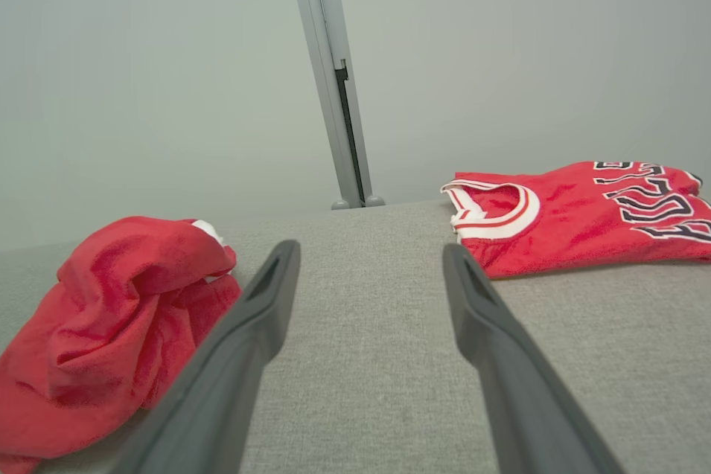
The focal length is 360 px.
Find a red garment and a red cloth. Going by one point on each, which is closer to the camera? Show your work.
Red garment: pixel (591, 213), depth ≈ 29.1 cm
Red cloth: pixel (88, 366), depth ≈ 16.4 cm
Compare the depths: 16.4 < 29.1
Closer to the camera: red cloth
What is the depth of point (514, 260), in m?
0.271
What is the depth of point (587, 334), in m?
0.221
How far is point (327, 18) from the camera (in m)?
0.571
